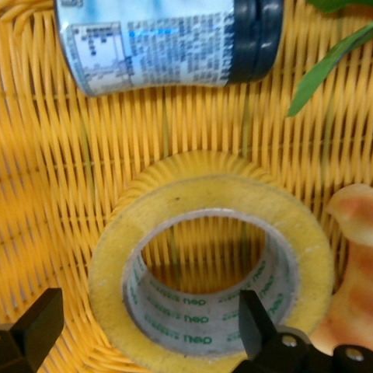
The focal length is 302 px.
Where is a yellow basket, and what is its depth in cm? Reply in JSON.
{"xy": [9, 155], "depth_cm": 15.5}
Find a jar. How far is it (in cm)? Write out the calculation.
Position in the image: (164, 43)
Opposite edges: (62, 48), (278, 48)
Size in the image = 278 − 62 = 216 px
Actual size ≈ 7.7 cm
Distance = focal length × actual size ÷ size in the image = 302 × 7.7 ÷ 216 = 10.8 cm
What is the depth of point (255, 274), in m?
0.18
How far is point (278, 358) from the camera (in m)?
0.10
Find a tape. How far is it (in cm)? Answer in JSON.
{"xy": [109, 272], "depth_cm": 12.9}
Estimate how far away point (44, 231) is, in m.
0.18
